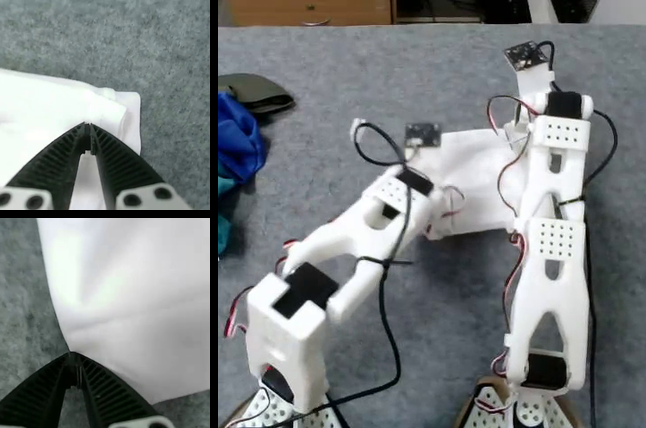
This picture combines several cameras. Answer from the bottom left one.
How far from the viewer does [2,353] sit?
0.411 ft

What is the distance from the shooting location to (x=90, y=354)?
0.134 m

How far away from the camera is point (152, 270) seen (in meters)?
0.132

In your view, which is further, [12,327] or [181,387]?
[181,387]

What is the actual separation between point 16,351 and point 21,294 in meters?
0.033

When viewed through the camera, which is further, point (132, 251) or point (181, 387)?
point (181, 387)

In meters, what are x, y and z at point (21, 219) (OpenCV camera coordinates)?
(-0.042, -0.053, 0.113)

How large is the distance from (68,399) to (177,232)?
11.6 cm

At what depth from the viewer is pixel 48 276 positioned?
12.4 cm

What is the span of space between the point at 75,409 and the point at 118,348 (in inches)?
1.87

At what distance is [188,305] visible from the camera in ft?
0.456

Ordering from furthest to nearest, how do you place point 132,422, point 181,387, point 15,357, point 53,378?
point 181,387 > point 15,357 > point 53,378 > point 132,422

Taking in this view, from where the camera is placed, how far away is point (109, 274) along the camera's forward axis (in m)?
0.128

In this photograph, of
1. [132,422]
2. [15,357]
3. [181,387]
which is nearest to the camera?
[132,422]

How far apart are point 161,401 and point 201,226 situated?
0.347 feet

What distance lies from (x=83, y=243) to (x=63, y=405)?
0.096 m

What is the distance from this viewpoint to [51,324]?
0.420ft

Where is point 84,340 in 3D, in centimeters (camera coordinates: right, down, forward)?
(-1.2, 1.0, 13.1)

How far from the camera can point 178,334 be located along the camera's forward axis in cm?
14.2

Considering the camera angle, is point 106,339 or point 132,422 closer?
point 132,422

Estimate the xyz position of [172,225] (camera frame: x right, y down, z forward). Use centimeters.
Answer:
(3.7, -5.3, 12.8)

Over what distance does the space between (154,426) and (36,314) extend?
0.082 m

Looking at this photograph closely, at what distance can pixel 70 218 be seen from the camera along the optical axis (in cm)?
11.7
